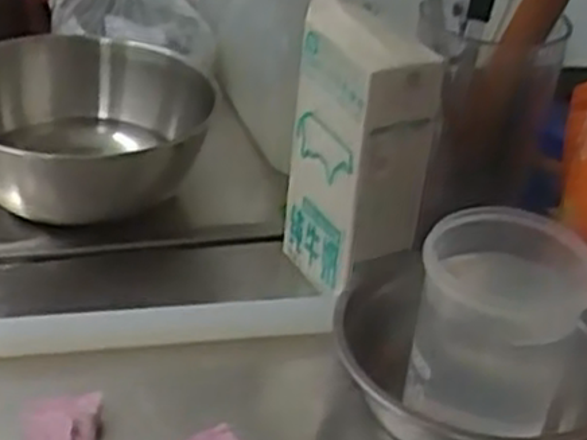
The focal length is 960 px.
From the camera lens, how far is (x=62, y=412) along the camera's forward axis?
0.58 metres

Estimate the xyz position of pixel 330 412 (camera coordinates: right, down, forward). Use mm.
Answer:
(25, 129, 638)

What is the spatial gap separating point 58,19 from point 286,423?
51.0cm

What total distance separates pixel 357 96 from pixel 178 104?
10.77 inches

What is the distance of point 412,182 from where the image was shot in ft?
2.19

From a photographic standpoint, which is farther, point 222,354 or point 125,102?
point 125,102

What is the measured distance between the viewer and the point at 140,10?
966mm

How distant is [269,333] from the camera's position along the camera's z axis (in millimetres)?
680

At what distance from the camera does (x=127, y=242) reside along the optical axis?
29.97 inches

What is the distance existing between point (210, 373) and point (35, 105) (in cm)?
33.9

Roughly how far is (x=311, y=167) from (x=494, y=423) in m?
0.22

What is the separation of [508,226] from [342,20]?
17.7 cm

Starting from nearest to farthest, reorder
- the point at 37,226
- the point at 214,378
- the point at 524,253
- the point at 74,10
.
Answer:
the point at 524,253 < the point at 214,378 < the point at 37,226 < the point at 74,10

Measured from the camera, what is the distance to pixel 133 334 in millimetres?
656

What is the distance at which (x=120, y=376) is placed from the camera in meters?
0.64

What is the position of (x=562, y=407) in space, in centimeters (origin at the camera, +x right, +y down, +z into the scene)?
(16.9, 11.8, 59.9)

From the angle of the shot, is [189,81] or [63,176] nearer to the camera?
[63,176]

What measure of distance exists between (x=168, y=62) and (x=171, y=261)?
19.2 centimetres

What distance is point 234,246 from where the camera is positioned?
30.67 inches

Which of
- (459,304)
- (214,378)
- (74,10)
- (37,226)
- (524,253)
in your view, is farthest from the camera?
(74,10)

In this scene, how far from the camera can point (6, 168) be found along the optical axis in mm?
703

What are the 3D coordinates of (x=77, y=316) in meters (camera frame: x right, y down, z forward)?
(-0.147, 0.066, 0.647)

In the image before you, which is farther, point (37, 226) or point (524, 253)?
point (37, 226)
